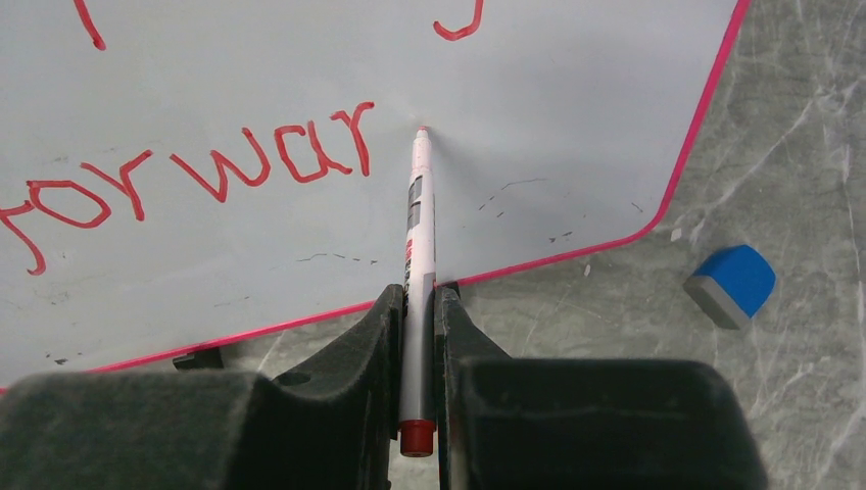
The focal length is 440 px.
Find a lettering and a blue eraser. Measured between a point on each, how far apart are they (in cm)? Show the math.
Lettering: at (449, 35), depth ≈ 16.5 cm
Blue eraser: at (729, 286), depth ≈ 30.5 cm
Gap in the image plane ≈ 22.4 cm
Depth gap = 30.5 - 16.5 = 14.0 cm
Distance = √(gap in the image plane² + depth gap²) = √(22.4² + 14.0²) = 26.4 cm
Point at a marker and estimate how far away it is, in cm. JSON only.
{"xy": [416, 375], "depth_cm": 11.4}
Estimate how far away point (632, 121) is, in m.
0.22
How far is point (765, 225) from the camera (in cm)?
33.7
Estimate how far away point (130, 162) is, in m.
0.17
